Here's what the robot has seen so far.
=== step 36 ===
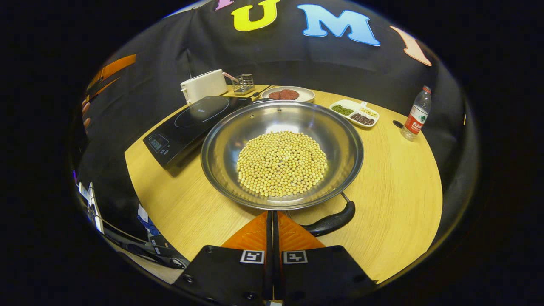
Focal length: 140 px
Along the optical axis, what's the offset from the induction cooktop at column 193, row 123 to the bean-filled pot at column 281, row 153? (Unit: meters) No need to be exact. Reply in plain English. -0.07 metres.
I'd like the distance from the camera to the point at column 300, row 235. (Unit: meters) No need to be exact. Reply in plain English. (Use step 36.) Around 0.09 metres.
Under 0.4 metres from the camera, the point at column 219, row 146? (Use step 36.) yes
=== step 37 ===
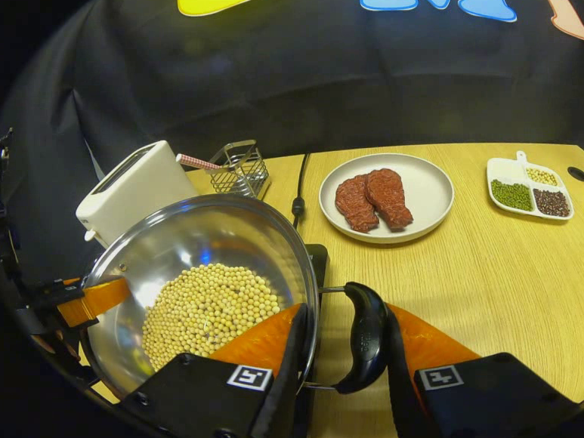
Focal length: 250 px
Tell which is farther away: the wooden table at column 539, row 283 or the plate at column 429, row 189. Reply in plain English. My answer is the plate.
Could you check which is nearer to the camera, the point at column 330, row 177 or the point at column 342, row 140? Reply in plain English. The point at column 330, row 177 is closer to the camera.
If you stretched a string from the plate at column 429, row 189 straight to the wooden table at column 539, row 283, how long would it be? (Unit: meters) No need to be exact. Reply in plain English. ~0.24 metres
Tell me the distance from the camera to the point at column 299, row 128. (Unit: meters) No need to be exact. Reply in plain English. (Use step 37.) Roughly 0.52 metres.
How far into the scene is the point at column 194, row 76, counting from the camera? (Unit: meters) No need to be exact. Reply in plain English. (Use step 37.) 0.46 metres, roughly.
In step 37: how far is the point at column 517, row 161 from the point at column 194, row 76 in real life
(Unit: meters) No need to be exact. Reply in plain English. The distance is about 0.74 metres.
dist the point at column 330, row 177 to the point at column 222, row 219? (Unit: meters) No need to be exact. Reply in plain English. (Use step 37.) It comes to 0.20 metres.
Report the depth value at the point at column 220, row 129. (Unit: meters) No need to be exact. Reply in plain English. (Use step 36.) Somewhere near 0.25 metres.
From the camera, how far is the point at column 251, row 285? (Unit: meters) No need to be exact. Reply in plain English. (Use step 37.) Close to 0.23 metres.
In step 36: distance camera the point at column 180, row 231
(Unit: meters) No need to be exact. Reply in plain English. Estimated at 0.17 metres.
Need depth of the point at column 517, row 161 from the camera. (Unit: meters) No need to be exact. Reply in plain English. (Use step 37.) 0.30 metres.
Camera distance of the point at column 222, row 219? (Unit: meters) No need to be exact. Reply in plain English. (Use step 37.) Somewhere near 0.26 metres.
